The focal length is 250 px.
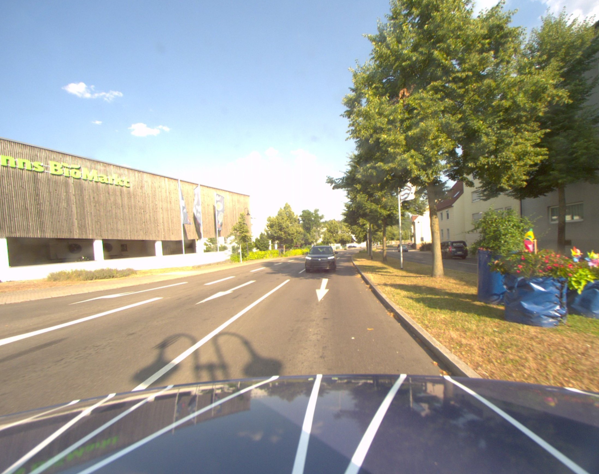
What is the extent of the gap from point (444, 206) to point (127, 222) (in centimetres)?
3875

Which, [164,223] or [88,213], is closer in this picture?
[88,213]

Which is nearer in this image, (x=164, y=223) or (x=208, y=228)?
(x=164, y=223)

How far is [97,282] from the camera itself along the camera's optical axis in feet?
46.8

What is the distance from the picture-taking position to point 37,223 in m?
17.0

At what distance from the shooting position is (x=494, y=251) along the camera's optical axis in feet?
16.2

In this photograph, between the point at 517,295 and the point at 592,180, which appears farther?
the point at 592,180

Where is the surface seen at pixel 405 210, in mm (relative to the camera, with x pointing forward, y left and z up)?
(18512, -8206, 1990)

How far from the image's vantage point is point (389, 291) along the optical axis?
794 cm

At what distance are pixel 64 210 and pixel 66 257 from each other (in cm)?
677

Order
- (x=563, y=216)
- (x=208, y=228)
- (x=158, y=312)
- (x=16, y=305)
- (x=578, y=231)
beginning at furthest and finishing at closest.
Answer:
(x=208, y=228) → (x=578, y=231) → (x=563, y=216) → (x=16, y=305) → (x=158, y=312)

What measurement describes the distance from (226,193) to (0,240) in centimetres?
1879

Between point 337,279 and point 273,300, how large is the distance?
5037 millimetres

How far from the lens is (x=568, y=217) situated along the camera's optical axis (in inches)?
647

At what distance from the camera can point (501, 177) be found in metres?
7.29

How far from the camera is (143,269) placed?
2240 cm

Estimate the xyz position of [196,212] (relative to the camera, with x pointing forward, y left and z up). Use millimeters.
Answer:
(25295, 9911, 2293)

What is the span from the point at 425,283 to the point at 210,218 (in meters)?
25.3

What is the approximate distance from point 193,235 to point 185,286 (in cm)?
1597

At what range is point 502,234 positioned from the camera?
492 cm

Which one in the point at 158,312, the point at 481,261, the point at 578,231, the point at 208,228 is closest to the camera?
the point at 481,261

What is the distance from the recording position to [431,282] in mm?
8607

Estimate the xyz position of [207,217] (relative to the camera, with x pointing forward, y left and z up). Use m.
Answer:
(28.76, 10.00, 2.11)
